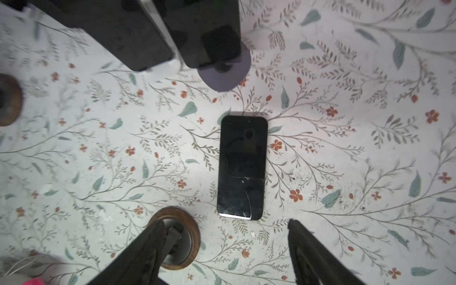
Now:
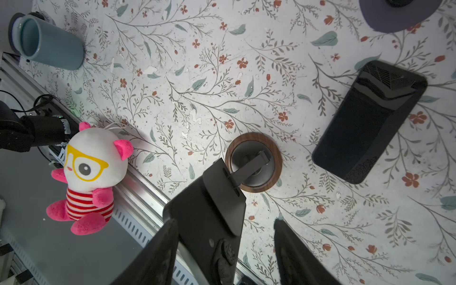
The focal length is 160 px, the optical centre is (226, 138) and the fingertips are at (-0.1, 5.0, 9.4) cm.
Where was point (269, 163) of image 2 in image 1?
[183, 235]
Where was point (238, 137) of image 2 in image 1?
[150, 219]
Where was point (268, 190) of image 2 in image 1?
[196, 258]
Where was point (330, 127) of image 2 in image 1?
[220, 178]
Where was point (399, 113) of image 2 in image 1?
[259, 148]
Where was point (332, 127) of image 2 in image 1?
[220, 178]
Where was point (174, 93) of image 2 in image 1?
[77, 201]
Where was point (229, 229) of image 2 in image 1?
out of view
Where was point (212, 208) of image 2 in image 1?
out of view
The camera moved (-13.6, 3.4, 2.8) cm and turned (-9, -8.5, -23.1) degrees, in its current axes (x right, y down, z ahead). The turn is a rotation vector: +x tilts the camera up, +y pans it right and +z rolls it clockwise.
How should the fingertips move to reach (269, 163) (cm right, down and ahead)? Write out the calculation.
Match in image 1: (183, 235)
Lens distortion: small
Without the rotation = (183, 235) rotated by (9, 8.5, 23.1) degrees = (183, 184)
Disparity in x = 183 − 269 = -86 px
Pixels from centre = 183 − 226 = -43 px
Depth = (focal length × move right − pixels from centre × move ahead) / disparity = (160 × (-13.6) − (-43) × 2.8) / (-86) = (-2176 − (-120.4)) / (-86) = -2055.6 / (-86) = 23.9 cm
Right of the camera ≈ 6.4 cm
Down from the camera ≈ 3.6 cm
Offset = (right, down, depth) − fingertips = (6.4, 3.6, 23.9) − (-0.1, 5.0, 9.4) = (6.5, -1.4, 14.5) cm
Between the fingers? no
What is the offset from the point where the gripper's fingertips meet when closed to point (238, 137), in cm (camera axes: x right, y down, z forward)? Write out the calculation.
Match in image 1: (150, 219)
Lens distortion: small
Without the rotation = (150, 219) rotated by (9, 8.5, 23.1) degrees = (162, 159)
Disparity in x = 162 − 238 = -76 px
Pixels from centre = 162 − 226 = -64 px
Depth = (focal length × move right − pixels from centre × move ahead) / disparity = (160 × (-13.6) − (-64) × 2.8) / (-76) = (-2176 − (-179.2)) / (-76) = -1996.8 / (-76) = 26.3 cm
Right of the camera = (x − centre x) × depth / focal length = (238 − 226) × 26.3 / 160 = 2.0 cm
Down from the camera = (y − centre y) × depth / focal length = (137 − 138) × 26.3 / 160 = -0.2 cm
Offset = (right, down, depth) − fingertips = (2.0, -0.2, 26.3) − (-0.1, 5.0, 9.4) = (2.1, -5.2, 16.9) cm
Between the fingers? no
